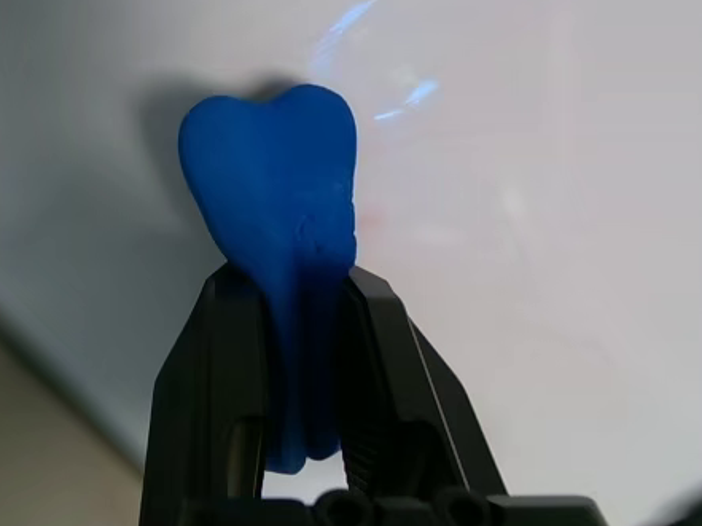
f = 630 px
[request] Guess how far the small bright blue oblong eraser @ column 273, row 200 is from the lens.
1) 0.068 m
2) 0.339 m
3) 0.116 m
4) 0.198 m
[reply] 3
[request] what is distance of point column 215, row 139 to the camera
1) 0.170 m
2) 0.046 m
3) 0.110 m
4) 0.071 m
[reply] 3
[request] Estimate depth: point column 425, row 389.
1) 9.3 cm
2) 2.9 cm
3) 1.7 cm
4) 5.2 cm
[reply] 1
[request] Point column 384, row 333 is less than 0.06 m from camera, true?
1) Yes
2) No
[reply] 2
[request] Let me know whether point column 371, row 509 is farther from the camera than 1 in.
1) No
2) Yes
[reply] 2
